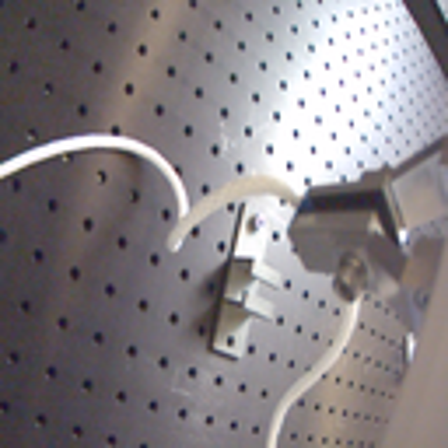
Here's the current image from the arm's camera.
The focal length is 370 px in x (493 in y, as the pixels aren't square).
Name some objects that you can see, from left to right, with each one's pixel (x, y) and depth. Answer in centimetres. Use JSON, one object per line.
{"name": "white cable", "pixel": [96, 141], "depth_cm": 21.8}
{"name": "silver metal bracket", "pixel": [243, 302], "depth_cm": 25.5}

